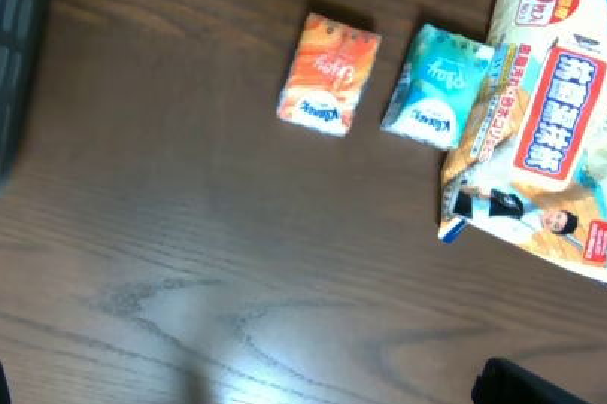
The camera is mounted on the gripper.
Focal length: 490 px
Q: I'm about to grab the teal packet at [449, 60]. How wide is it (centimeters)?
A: 5.2
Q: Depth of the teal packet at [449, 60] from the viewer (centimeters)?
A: 32.6
